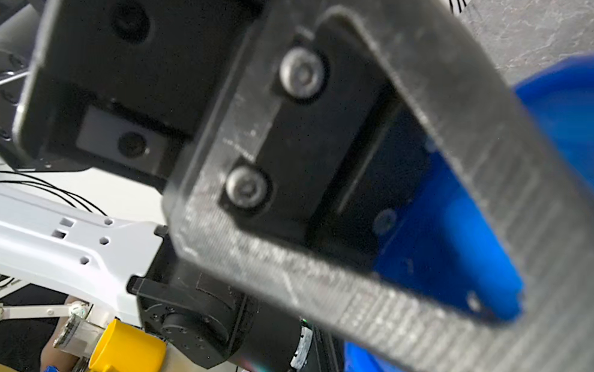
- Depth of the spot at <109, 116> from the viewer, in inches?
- It's roughly 3.3 in from the lens.
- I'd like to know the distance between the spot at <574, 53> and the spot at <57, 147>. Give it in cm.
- approx 34.5 cm
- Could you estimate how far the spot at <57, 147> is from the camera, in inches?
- I'd estimate 3.3 in.
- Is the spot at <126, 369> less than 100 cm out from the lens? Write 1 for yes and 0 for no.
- 1
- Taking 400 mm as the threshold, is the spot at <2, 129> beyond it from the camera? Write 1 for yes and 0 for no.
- 0
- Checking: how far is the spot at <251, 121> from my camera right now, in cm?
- 7.2 cm.
